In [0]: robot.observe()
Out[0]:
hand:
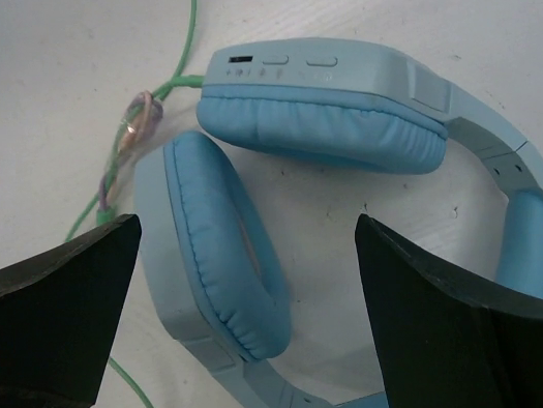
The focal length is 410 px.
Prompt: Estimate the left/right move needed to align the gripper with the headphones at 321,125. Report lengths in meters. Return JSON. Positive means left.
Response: {"left_m": -0.030}

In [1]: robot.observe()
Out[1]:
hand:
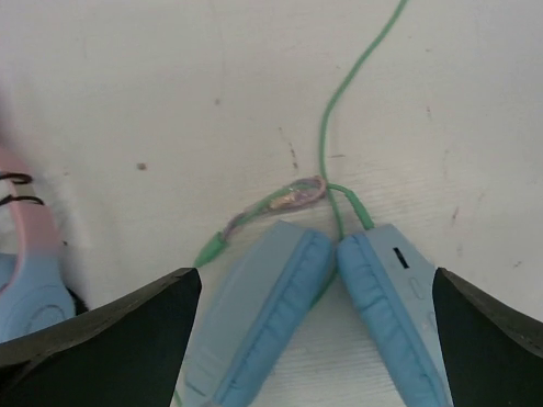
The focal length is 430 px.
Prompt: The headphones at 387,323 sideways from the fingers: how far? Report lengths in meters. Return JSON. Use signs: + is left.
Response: {"left_m": -0.038}

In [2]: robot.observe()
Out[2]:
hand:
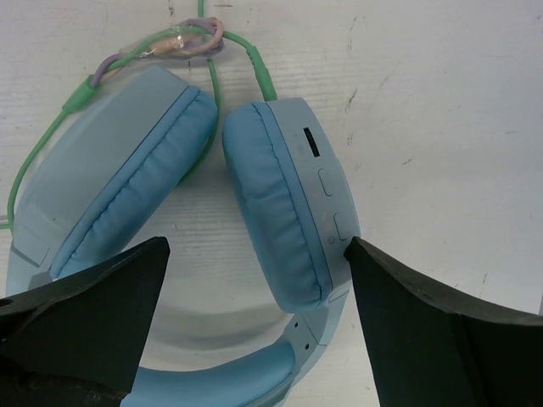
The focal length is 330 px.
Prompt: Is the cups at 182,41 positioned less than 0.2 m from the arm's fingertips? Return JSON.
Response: {"estimate": true}

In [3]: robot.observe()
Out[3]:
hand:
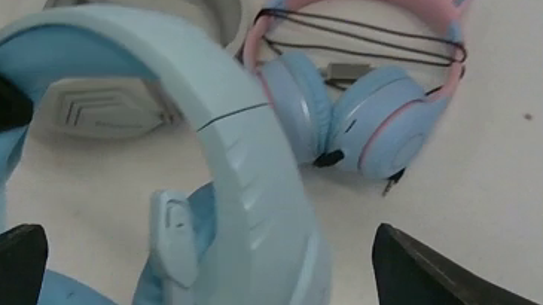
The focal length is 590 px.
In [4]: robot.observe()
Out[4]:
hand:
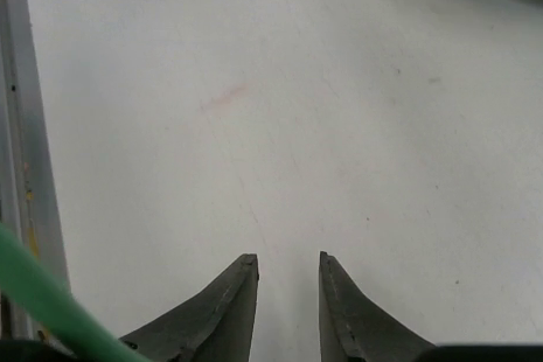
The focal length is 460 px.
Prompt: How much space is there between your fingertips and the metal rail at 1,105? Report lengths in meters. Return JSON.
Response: {"estimate_m": 0.253}

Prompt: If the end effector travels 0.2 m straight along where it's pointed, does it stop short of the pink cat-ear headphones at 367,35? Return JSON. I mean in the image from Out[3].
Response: {"estimate": true}

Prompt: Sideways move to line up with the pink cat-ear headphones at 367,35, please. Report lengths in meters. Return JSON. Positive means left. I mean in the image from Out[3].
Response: {"left_m": -0.121}

